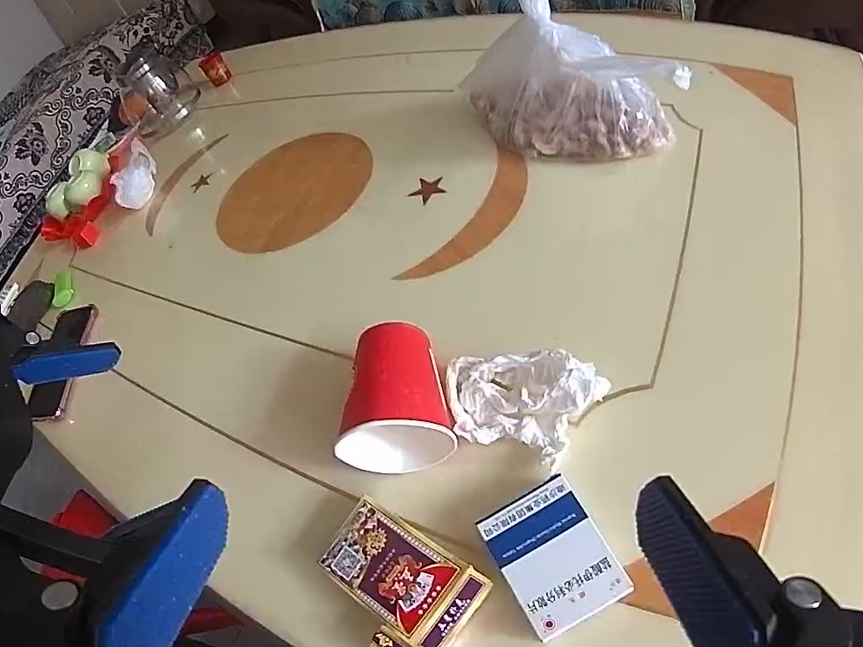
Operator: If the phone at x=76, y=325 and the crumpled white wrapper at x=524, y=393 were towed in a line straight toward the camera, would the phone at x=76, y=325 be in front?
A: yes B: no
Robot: B
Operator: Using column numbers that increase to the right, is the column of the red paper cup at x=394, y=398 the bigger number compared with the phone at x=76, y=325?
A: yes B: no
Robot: A
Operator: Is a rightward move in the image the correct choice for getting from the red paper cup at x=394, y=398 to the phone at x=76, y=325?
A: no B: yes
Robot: A
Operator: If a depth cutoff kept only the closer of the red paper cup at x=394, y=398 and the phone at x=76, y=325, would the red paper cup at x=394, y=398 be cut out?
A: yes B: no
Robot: B
